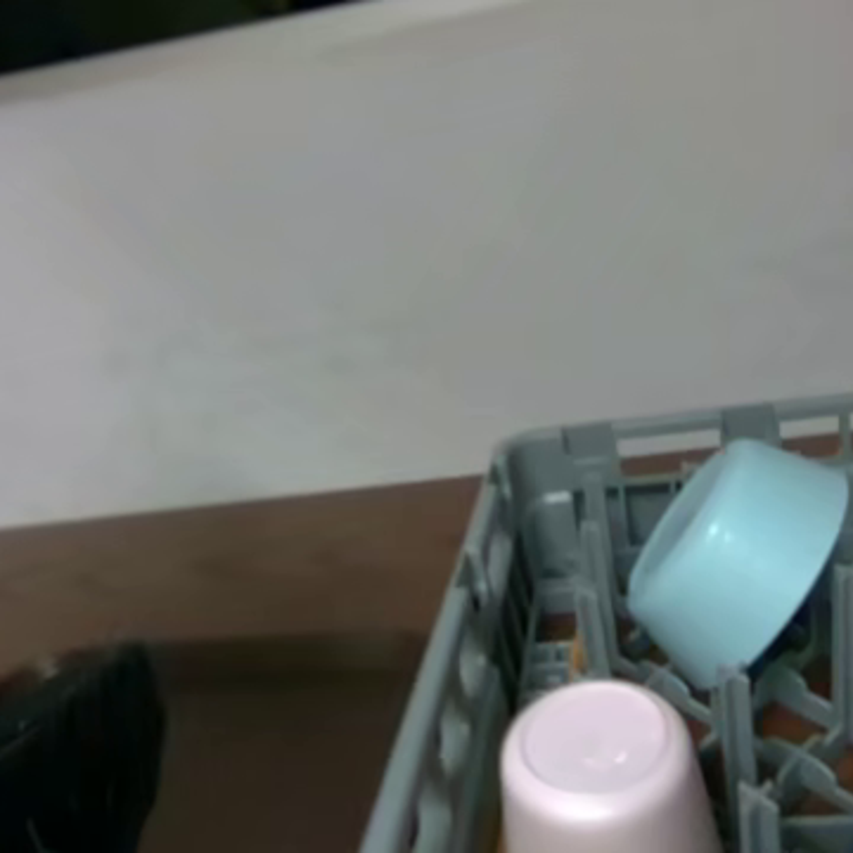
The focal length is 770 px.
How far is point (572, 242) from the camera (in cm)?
58.6
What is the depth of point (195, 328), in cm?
63.6
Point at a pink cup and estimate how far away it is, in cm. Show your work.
Position in the image: (607, 794)
Edge pixels: (501, 766), (697, 766)
Span in pixels = 697 - 501 = 196 px
True span ≈ 5.6 cm
Distance = focal length · true span / span in pixels = 770 · 5.6 / 196 = 22.0 cm
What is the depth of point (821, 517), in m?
0.31
